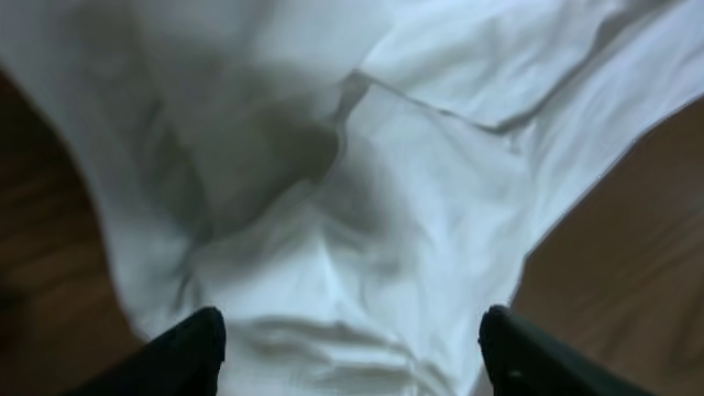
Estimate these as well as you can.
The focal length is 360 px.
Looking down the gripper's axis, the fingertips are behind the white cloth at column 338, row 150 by 10 cm.
